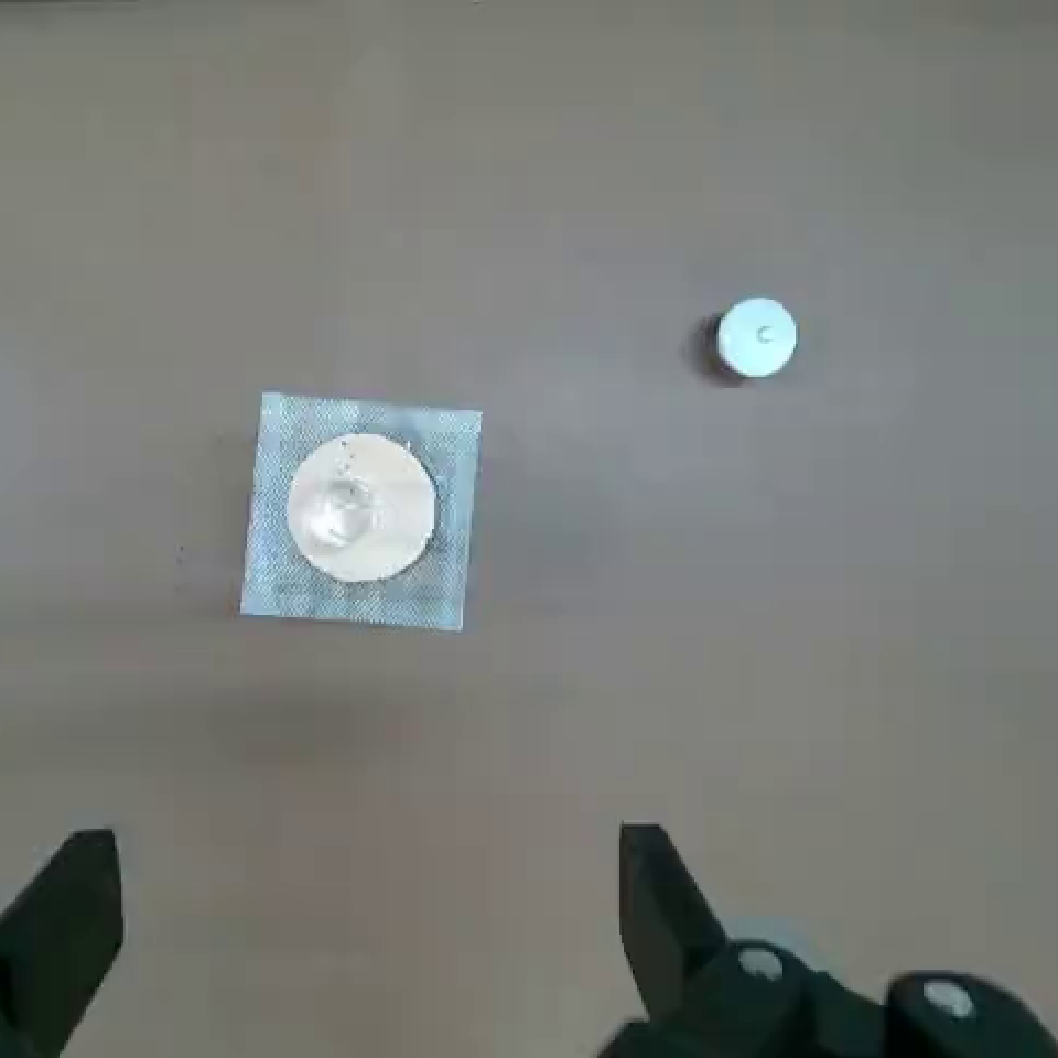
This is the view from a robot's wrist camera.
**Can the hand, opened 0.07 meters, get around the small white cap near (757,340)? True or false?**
True

